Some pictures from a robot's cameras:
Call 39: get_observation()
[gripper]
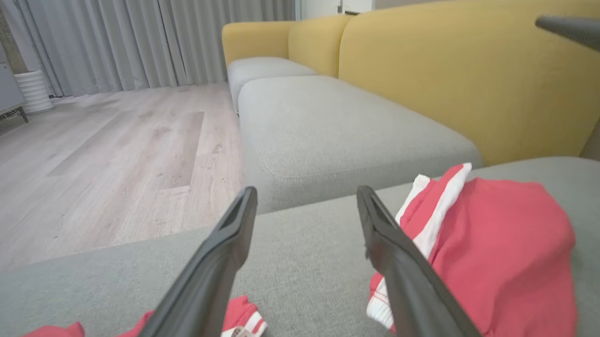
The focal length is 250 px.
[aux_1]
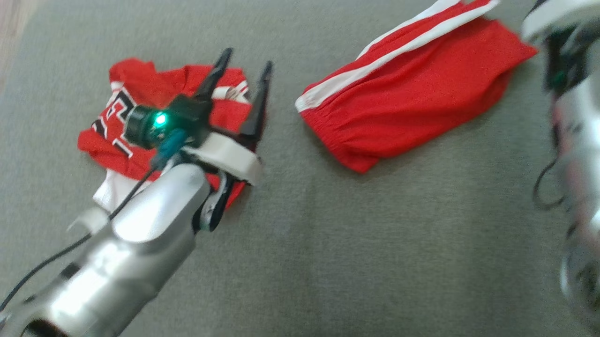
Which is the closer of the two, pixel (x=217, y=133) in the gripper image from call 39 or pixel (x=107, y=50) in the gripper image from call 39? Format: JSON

{"estimate": "pixel (x=217, y=133) in the gripper image from call 39"}

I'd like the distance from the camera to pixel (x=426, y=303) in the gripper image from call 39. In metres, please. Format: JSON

{"estimate_m": 0.06}

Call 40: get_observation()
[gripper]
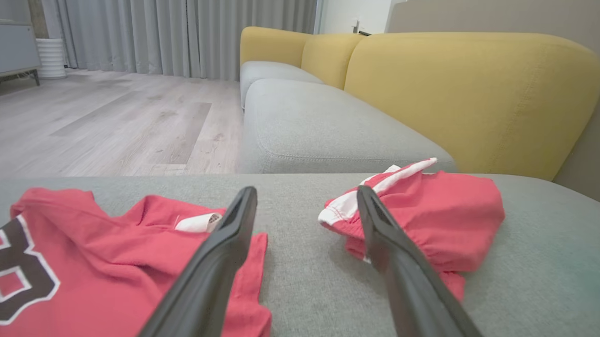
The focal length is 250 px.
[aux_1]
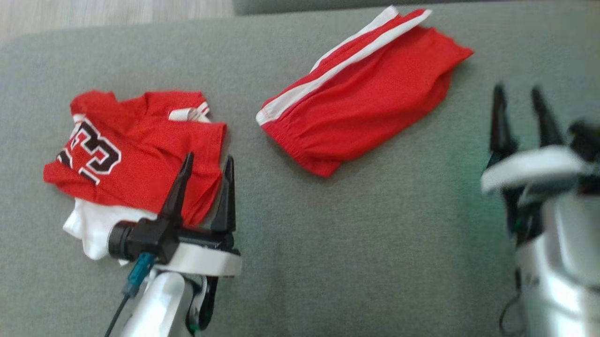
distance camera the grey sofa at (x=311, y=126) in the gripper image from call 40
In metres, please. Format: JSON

{"estimate_m": 0.66}

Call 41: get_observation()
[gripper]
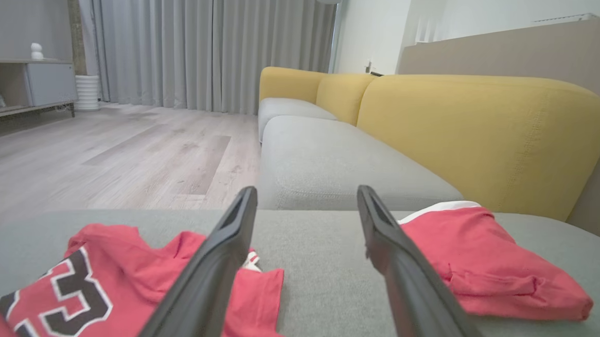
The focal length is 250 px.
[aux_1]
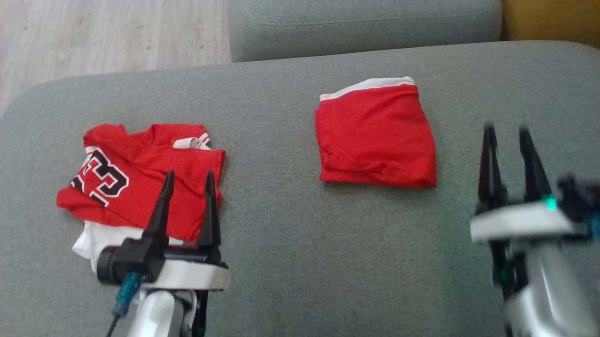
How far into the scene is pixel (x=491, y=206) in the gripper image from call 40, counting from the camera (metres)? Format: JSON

{"estimate_m": 0.26}

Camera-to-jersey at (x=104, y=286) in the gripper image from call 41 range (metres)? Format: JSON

{"estimate_m": 0.20}

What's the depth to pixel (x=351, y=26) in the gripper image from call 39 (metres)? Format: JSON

{"estimate_m": 1.32}

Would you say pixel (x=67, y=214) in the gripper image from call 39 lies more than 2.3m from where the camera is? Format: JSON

{"estimate": false}

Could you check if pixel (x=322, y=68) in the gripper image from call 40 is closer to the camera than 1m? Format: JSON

{"estimate": false}

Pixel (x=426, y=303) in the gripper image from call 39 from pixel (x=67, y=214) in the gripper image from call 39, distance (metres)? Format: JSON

{"estimate_m": 1.28}

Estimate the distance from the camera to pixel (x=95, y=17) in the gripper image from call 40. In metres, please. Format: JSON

{"estimate_m": 2.76}

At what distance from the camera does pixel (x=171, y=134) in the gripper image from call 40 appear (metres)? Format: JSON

{"estimate_m": 1.44}

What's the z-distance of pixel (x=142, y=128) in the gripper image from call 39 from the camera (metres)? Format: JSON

{"estimate_m": 1.78}

